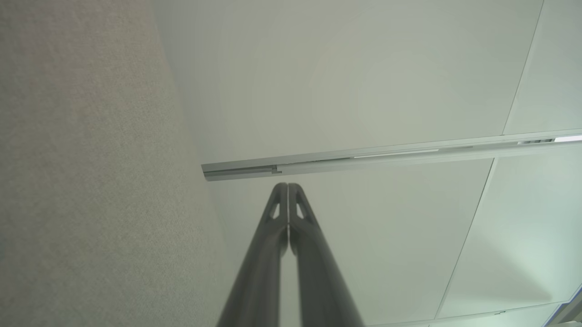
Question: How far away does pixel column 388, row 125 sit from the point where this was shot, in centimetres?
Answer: About 67.6cm.

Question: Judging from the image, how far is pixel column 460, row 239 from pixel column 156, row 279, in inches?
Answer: About 43.8in.

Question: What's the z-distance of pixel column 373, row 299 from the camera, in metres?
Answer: About 1.073m.

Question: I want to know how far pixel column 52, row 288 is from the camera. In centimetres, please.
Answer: About 13.0cm.

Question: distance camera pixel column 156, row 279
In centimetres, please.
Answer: About 23.1cm.

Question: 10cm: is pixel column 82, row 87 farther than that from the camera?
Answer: Yes.

